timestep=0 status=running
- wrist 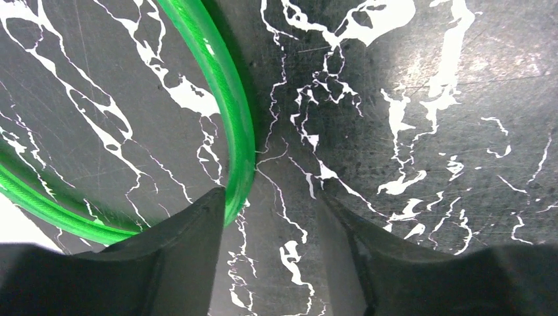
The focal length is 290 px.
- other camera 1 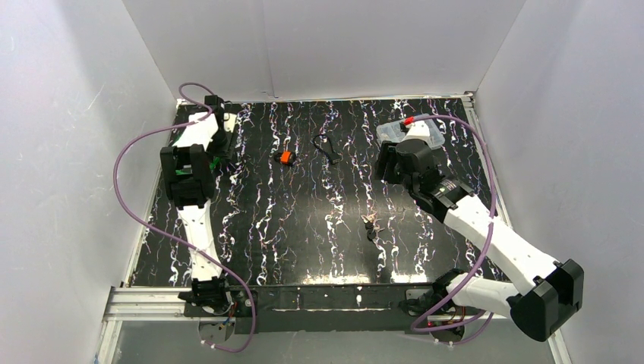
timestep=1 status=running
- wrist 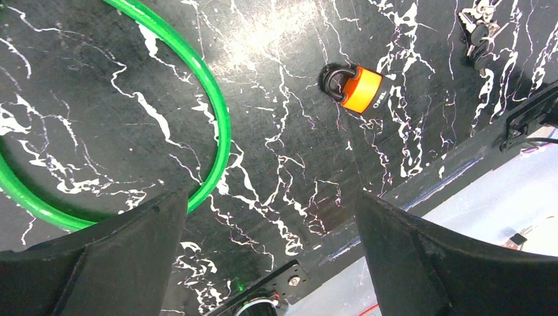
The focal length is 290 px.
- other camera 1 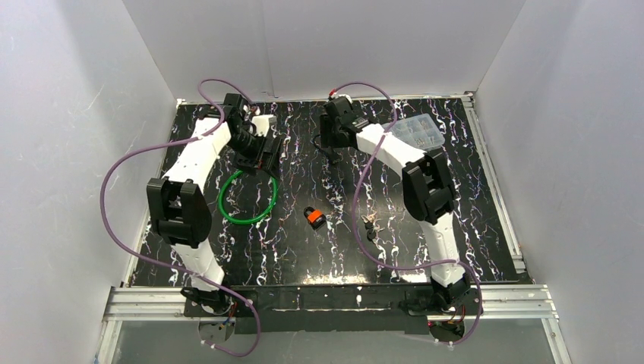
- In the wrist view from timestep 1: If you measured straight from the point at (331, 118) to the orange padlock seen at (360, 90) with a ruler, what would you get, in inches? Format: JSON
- {"result_in": 1.8}
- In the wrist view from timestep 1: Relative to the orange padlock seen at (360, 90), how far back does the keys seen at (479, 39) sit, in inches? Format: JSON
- {"result_in": 1.7}
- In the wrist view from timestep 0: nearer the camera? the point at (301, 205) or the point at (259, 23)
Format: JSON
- {"result": "point at (259, 23)"}
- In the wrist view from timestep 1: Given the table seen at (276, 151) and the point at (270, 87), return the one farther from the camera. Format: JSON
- {"result": "table seen at (276, 151)"}
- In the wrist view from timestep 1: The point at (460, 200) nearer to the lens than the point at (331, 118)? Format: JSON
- {"result": false}
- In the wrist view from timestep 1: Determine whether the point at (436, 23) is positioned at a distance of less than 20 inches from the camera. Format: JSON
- {"result": true}
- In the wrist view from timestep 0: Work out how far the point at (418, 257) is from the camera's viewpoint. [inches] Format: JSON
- {"result_in": 2.4}
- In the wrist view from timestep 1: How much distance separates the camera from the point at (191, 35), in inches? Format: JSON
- {"result_in": 8.7}
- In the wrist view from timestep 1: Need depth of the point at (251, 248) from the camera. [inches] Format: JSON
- {"result_in": 15.0}
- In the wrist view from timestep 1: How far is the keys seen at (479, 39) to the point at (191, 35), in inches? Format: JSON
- {"result_in": 12.8}
